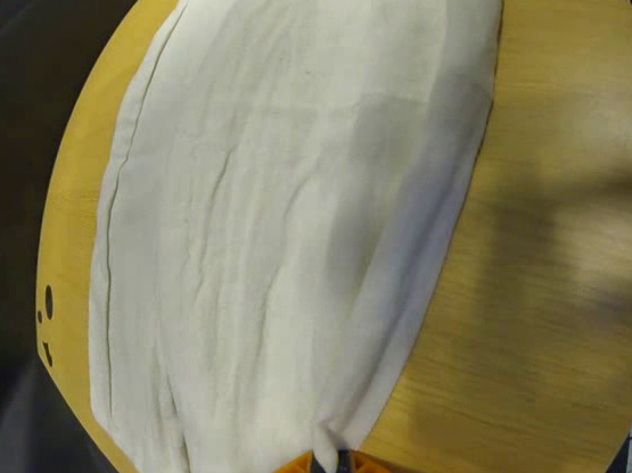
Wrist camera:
true distance the round wooden table at column 563, row 258 to the point at column 297, row 430: 0.126 metres
depth of the round wooden table at column 563, row 258: 0.093 metres
farther target (the point at column 534, row 139, the point at column 297, row 430): the point at column 297, row 430
